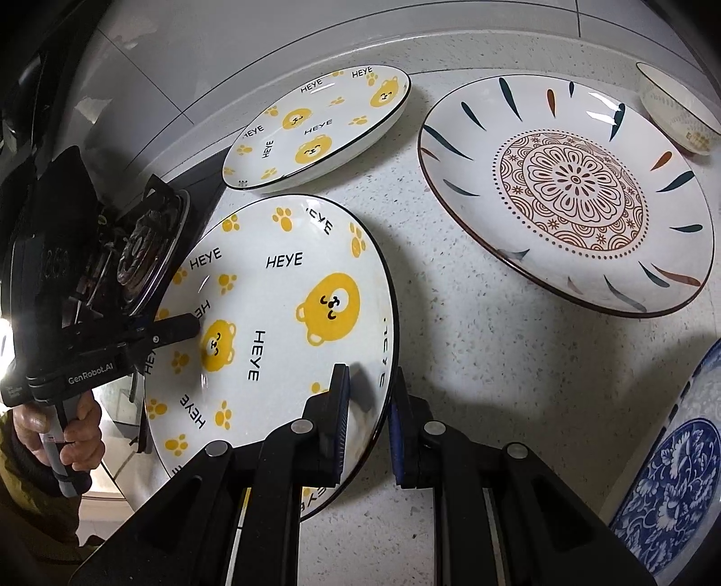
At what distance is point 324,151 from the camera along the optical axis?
21.1 cm

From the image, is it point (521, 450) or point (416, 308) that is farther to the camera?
point (416, 308)

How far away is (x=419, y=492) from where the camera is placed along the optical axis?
0.106 metres

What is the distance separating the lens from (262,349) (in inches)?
6.73

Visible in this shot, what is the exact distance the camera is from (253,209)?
0.612 feet

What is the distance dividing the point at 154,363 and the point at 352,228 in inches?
7.02

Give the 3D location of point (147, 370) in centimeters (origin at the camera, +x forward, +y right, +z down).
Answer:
(16.4, -16.3, 5.2)

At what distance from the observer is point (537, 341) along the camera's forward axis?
109 mm

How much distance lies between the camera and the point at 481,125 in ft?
0.477

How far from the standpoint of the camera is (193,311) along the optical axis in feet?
0.644

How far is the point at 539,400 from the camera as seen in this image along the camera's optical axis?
0.100 meters

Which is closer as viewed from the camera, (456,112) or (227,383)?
(456,112)

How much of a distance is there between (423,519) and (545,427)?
0.232 ft

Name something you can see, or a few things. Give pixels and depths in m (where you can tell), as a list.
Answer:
- mandala plate (572, 189): 0.118 m
- blue floral dish (676, 487)
- small bowl (676, 113)

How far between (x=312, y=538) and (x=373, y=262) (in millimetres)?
157

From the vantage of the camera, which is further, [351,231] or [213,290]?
[213,290]

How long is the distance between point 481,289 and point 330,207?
0.093m

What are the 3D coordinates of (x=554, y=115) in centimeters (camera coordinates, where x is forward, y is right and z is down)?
(13.4, 14.7, -14.1)
